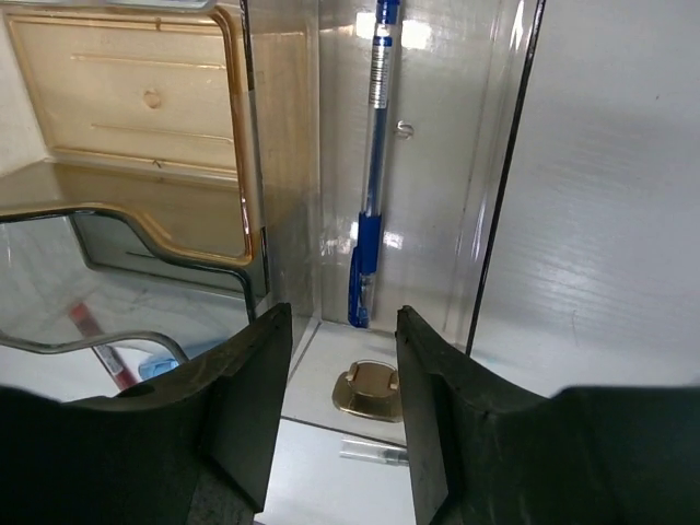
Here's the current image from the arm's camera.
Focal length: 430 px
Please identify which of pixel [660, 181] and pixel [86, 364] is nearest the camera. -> Closer: pixel [660, 181]
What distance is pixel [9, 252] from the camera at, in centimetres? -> The depth is 21.9 cm.
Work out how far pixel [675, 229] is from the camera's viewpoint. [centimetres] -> 17.0 cm, roughly.
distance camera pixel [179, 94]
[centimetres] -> Maybe 19.5 cm.
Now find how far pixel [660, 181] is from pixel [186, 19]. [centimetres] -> roughly 20.1 cm
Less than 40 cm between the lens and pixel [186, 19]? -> Yes.
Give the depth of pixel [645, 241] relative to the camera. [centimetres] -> It's 17.5 cm away.
